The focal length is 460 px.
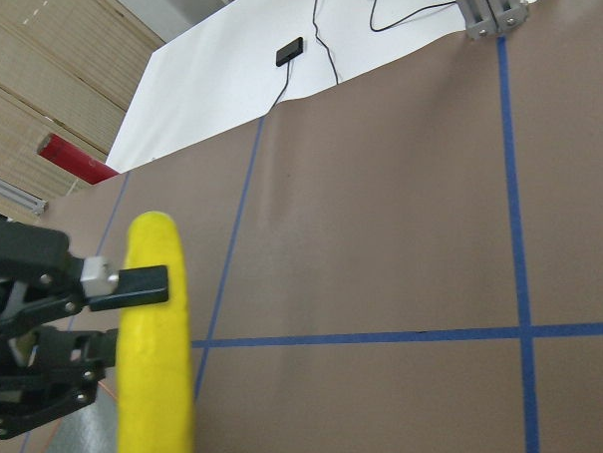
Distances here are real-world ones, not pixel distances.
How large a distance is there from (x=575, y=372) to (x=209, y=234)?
1.744 feet

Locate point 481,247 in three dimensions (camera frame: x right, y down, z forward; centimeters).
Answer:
(17.7, 2.1, 45.1)

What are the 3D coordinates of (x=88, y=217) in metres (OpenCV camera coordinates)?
(-0.489, -0.022, 1.057)

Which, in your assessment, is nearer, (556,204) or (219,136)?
(556,204)

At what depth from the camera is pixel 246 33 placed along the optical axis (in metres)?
1.245

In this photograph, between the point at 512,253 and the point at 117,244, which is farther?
the point at 117,244

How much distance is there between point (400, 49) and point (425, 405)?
2.090 ft

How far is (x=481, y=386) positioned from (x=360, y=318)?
0.144 metres

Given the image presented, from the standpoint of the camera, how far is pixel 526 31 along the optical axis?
53.2 centimetres

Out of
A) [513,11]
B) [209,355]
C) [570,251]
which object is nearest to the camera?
[570,251]

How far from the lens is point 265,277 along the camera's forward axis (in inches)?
24.27

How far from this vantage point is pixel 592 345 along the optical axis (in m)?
0.360

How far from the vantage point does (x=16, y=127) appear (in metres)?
1.710

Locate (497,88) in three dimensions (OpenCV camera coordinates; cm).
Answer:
(22.5, -15.8, 52.3)

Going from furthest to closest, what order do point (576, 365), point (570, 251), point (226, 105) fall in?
1. point (226, 105)
2. point (570, 251)
3. point (576, 365)

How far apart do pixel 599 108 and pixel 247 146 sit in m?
0.515

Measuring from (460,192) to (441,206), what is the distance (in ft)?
0.083

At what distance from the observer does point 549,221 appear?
42.3 centimetres

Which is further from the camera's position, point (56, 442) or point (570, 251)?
point (56, 442)

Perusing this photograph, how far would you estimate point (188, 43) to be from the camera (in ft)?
4.819

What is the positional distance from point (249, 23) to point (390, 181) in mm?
898

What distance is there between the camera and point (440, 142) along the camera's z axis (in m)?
0.539

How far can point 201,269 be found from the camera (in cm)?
70.9
